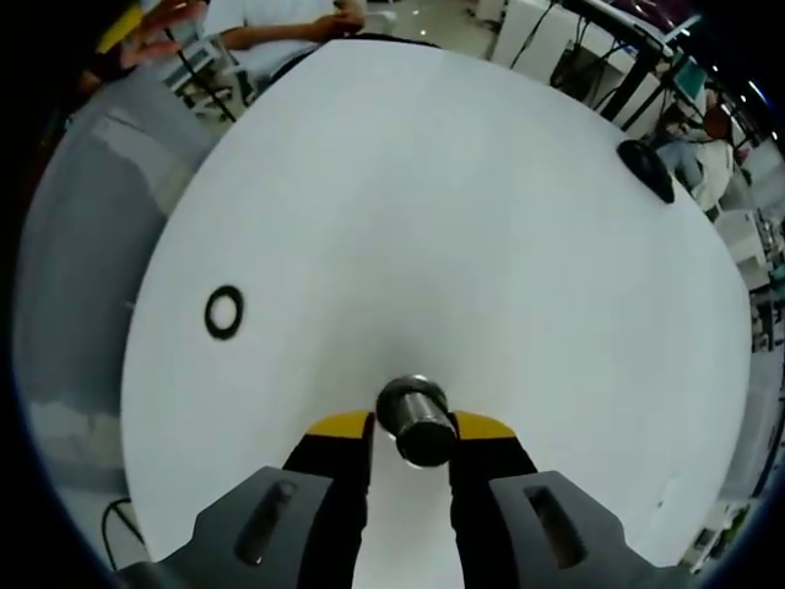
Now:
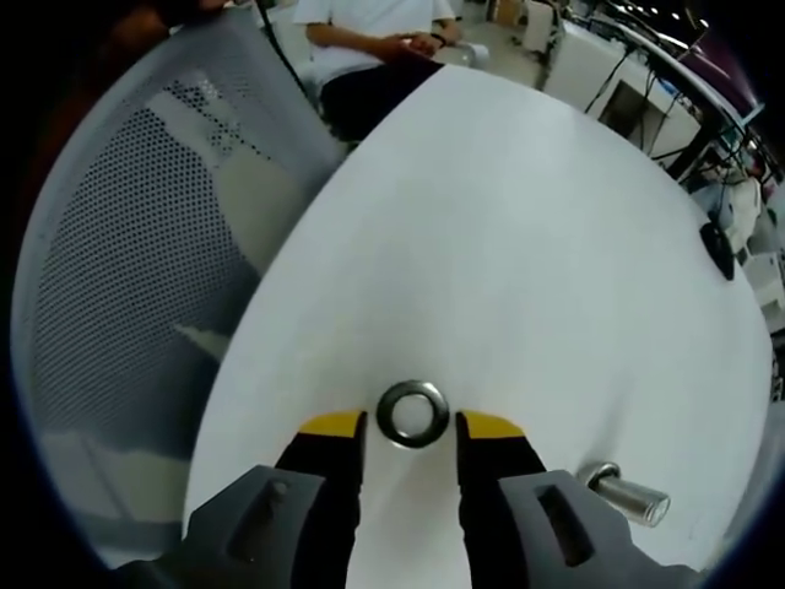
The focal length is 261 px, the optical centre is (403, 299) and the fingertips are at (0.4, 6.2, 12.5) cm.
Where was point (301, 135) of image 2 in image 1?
[176, 128]
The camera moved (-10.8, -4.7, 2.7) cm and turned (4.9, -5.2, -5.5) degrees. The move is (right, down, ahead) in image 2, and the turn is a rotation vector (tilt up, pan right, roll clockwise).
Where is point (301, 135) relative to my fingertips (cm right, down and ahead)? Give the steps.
In image 1: (176, 128)
Lens distortion: too large to triangulate
Estimated depth ≈ 14.5 cm
Right of the camera ≈ -7.1 cm
Down from the camera ≈ -11.4 cm
From the fingertips = (right, down, depth) − fingertips = (-7.1, -11.4, 14.5) − (0.4, 6.2, 12.5) = (-7.5, -17.6, 2.0) cm
Between the fingers? no
